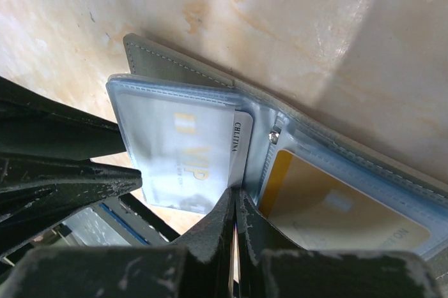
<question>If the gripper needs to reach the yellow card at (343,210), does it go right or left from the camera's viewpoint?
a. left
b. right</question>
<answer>b</answer>
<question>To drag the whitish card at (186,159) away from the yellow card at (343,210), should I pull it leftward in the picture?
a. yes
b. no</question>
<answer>a</answer>
